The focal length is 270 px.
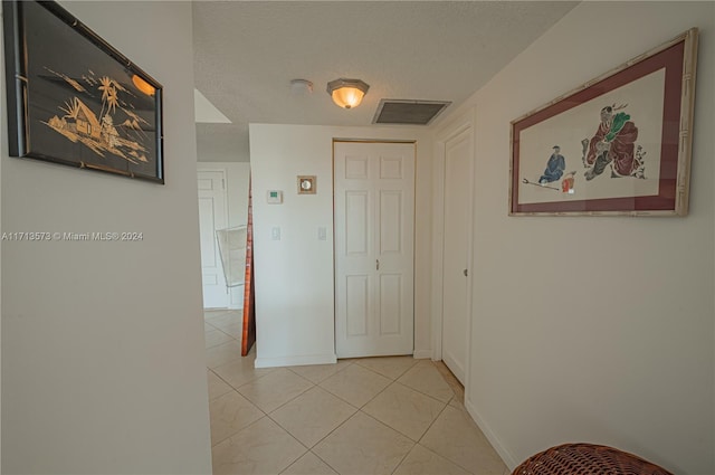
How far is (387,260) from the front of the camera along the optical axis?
265cm

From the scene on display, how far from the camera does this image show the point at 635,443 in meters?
0.87

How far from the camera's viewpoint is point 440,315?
2.61m

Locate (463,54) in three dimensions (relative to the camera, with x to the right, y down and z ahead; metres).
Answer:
(0.54, -0.94, 1.37)

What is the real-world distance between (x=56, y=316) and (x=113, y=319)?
0.15m

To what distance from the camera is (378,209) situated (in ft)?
8.50

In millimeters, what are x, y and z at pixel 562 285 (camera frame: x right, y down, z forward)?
(888, 208, 1151)

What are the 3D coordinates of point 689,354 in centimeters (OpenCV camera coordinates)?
(93, 33, 74)

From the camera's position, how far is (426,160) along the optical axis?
2.59m

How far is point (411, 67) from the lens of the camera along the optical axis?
58.4 inches

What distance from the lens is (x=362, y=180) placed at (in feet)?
8.42

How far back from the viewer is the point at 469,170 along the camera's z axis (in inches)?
76.4

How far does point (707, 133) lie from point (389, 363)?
251 cm

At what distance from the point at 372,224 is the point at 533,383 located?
1.71m

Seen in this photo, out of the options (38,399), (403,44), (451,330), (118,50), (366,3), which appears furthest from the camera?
(451,330)

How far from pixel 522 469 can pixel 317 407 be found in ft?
4.98

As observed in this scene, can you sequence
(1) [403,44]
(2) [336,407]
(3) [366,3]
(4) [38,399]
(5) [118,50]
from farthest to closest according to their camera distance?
1. (2) [336,407]
2. (1) [403,44]
3. (3) [366,3]
4. (5) [118,50]
5. (4) [38,399]

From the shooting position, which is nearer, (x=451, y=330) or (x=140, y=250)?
(x=140, y=250)

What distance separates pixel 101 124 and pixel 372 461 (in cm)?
195

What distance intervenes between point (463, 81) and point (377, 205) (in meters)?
1.24

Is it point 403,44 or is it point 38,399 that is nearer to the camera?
point 38,399

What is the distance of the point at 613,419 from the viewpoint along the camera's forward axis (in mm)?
943

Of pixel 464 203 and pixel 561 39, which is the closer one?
pixel 561 39
